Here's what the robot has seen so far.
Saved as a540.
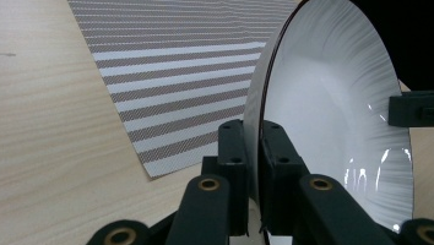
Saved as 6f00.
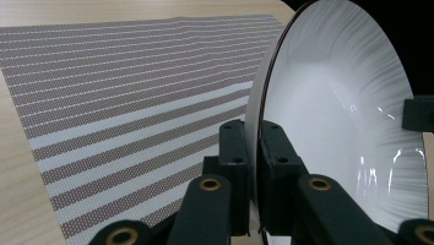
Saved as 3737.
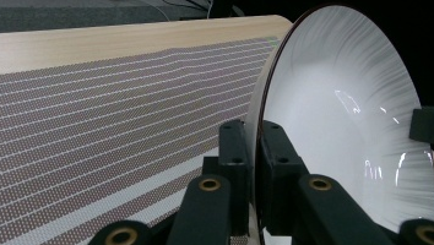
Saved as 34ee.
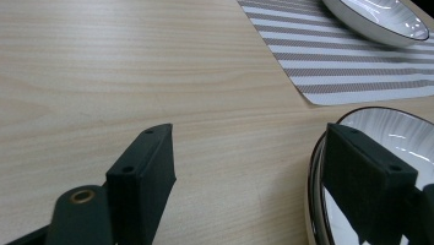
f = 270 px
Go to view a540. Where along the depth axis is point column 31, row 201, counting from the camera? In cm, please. 17.8
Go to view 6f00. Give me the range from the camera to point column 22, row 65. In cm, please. 27.1
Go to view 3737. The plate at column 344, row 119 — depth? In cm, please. 18.4
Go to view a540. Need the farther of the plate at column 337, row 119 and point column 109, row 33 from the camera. point column 109, row 33
